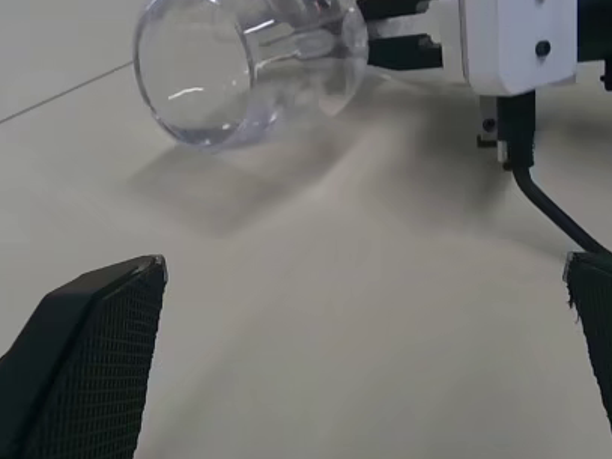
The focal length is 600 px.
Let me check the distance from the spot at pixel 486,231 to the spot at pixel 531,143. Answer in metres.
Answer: 0.043 metres
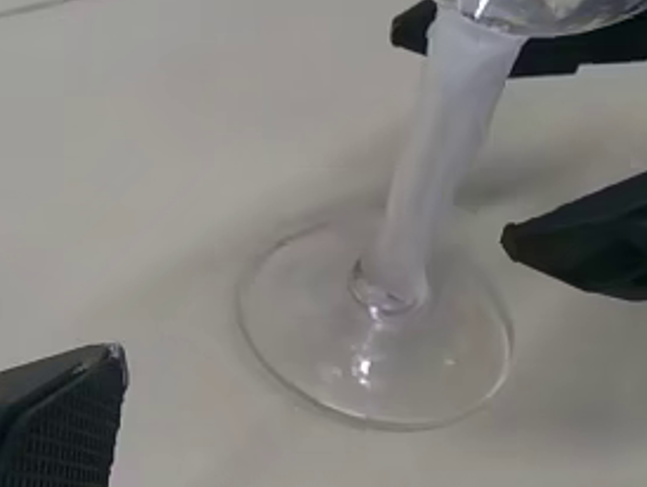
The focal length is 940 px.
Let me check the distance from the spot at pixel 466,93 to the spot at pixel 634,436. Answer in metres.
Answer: 0.098 metres
